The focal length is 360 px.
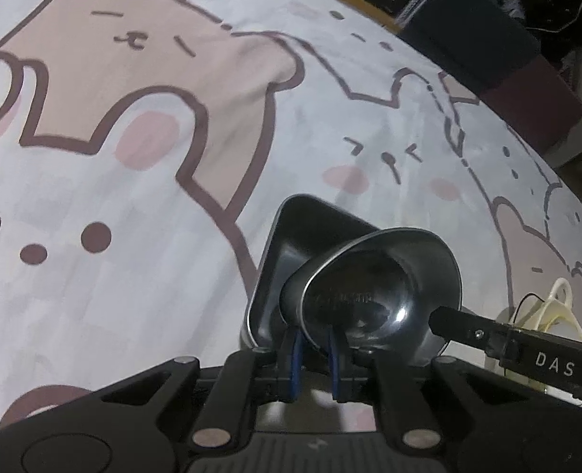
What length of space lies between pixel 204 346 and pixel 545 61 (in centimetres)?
205.0

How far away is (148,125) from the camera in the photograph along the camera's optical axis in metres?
0.253

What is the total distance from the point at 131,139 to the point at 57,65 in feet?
0.388

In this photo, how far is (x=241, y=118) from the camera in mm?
294

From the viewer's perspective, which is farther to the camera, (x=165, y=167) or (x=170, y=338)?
(x=165, y=167)

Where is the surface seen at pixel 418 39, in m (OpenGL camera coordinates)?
(0.417, 0.672, -1.017)

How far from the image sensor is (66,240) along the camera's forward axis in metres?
0.196

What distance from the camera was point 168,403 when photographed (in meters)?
0.071

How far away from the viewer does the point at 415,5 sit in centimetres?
158.5

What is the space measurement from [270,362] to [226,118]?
0.760 feet

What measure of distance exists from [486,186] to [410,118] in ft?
0.463

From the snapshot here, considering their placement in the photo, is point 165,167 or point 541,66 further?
point 541,66

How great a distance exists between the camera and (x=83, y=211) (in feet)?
0.680

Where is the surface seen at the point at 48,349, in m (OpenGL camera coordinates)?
(-0.144, -0.063, -0.167)

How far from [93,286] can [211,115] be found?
0.166m

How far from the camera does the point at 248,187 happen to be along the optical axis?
26.8 centimetres

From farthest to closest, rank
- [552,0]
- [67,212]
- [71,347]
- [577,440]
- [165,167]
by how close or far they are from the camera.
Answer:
1. [552,0]
2. [165,167]
3. [67,212]
4. [71,347]
5. [577,440]

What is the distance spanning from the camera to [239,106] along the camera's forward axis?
29.8 cm

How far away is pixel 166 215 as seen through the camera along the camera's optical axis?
231mm

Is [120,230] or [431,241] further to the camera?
[120,230]

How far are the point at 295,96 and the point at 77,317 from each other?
0.272 meters

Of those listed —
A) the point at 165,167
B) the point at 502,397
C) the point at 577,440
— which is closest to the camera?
the point at 577,440

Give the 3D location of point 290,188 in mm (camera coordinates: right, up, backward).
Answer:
(-1, 39, -284)
